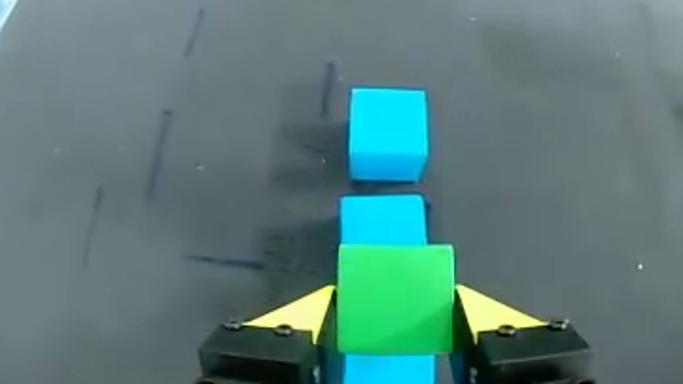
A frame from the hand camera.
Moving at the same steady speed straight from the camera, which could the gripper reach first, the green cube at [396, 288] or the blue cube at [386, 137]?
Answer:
The green cube
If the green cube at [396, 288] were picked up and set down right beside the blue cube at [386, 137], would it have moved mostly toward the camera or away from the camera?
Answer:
Away from the camera
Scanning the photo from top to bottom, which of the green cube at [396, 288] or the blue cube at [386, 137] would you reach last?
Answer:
The green cube
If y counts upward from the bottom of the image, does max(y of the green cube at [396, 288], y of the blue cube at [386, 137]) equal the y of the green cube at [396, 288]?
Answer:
No
